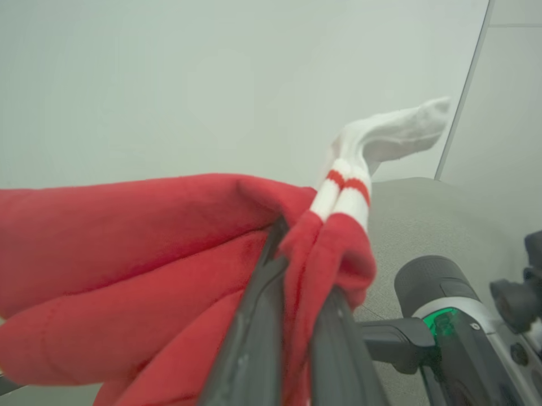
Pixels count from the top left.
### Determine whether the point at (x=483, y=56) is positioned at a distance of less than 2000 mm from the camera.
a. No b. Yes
b.

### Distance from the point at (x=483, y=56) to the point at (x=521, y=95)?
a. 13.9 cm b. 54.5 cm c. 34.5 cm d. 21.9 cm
d.

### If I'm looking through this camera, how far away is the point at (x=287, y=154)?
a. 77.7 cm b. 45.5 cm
a.

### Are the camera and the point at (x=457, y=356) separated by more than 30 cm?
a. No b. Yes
a.

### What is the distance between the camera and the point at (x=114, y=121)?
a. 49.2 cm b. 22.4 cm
a.

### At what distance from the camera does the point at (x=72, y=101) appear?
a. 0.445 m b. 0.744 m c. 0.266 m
a.

